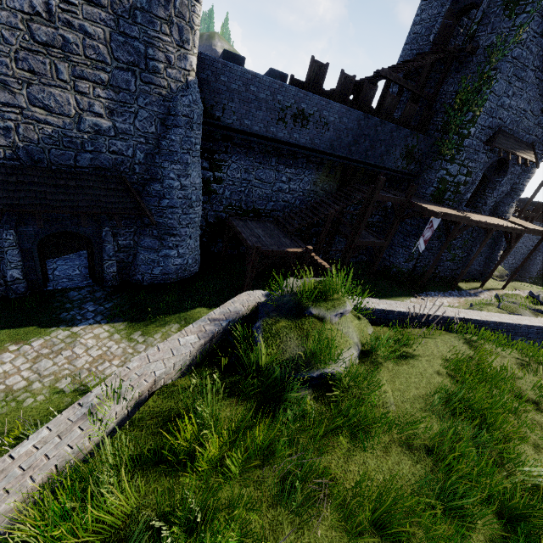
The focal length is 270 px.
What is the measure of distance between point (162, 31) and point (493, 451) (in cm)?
1464

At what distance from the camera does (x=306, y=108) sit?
1488 centimetres

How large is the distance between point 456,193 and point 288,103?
49.0 ft

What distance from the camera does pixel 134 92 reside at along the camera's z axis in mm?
10055

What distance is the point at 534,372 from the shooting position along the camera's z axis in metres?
6.99

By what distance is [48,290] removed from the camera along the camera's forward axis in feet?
39.1

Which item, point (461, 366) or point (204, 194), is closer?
point (461, 366)

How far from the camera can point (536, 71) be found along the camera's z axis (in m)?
17.2

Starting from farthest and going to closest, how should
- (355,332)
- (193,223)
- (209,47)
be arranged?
(209,47), (193,223), (355,332)

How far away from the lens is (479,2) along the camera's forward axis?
18.1 metres

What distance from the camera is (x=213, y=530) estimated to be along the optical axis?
2.56 meters

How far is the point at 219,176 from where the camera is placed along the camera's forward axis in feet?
50.5

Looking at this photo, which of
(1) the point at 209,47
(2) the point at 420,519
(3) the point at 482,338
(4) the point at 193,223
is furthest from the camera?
(1) the point at 209,47

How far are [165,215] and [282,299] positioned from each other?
906cm

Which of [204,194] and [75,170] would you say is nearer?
[75,170]

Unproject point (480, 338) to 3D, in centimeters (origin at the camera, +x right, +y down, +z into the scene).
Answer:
(571, 184, 741)

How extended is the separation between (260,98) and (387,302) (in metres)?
11.8

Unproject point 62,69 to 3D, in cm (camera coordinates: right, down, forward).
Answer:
(-672, -650, 873)

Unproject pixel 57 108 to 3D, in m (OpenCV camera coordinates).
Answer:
(-7.20, -5.49, 9.12)

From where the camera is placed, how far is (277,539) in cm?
289

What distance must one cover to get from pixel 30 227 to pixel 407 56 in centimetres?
2881

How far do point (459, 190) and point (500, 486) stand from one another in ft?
72.6

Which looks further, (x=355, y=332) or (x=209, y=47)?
(x=209, y=47)
